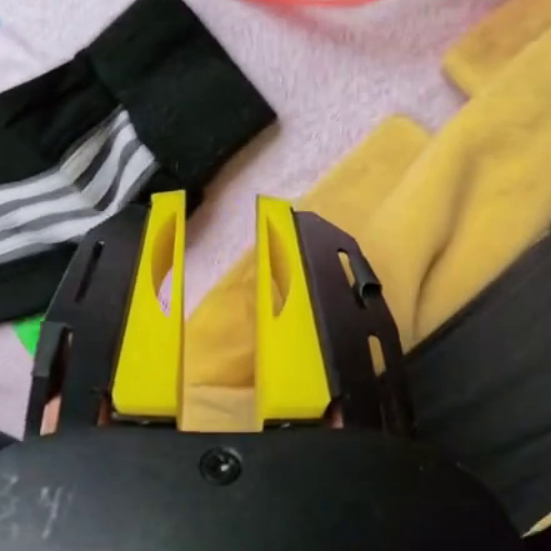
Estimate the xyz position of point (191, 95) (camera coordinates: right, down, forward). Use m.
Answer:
(-0.049, -0.107, 0.185)

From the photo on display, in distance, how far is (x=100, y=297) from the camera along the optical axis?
75 millimetres

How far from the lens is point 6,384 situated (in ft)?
1.085

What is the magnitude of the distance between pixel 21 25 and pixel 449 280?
34.6cm

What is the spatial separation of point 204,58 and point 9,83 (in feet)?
0.591

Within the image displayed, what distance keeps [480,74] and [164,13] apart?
192mm

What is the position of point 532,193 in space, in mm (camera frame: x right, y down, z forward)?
(121, -30, 137)

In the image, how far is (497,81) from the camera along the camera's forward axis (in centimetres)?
13.6

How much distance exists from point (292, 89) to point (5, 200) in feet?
0.823

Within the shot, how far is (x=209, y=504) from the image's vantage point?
0.153 feet

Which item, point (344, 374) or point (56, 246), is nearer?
point (344, 374)

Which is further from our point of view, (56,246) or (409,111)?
(56,246)

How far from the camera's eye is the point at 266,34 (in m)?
0.173

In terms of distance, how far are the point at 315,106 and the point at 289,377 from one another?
0.167 metres

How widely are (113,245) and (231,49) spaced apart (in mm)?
159

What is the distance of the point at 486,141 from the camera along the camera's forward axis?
0.140m

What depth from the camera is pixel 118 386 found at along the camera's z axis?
62mm

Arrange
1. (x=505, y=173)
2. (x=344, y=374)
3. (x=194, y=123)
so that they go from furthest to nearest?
(x=194, y=123) > (x=505, y=173) > (x=344, y=374)

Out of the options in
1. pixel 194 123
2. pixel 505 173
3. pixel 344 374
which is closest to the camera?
pixel 344 374

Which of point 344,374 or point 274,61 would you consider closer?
point 344,374

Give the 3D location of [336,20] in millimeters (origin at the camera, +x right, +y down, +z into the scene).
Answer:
(41, -144, 166)

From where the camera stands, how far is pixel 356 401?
69 mm

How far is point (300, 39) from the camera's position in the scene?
0.566 feet
